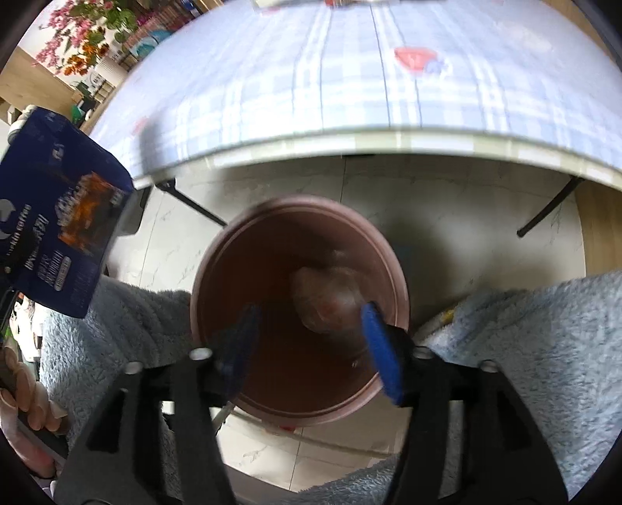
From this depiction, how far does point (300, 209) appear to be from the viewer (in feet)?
0.868

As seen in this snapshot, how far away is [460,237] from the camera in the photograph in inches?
19.98

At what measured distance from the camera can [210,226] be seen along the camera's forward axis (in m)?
0.751

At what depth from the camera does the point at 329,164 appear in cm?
66.6

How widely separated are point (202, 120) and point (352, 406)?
0.266 meters

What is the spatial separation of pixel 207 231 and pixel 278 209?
1.866ft

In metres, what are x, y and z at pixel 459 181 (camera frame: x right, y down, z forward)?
(0.394, -0.180, 0.533)

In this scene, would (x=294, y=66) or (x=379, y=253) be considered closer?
(x=294, y=66)

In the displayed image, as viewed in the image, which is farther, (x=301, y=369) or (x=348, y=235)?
(x=301, y=369)

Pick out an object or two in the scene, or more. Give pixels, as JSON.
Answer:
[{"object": "brown bin", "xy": [299, 311]}]

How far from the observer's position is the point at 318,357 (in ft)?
1.284

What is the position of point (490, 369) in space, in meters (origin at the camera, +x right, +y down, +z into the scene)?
(0.065, 0.044, 0.060)

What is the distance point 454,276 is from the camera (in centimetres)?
49.3

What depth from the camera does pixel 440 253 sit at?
1.691ft

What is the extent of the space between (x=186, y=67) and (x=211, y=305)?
0.303m

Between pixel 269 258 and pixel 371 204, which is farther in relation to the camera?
pixel 371 204

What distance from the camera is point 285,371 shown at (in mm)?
347

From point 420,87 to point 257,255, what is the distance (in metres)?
0.299
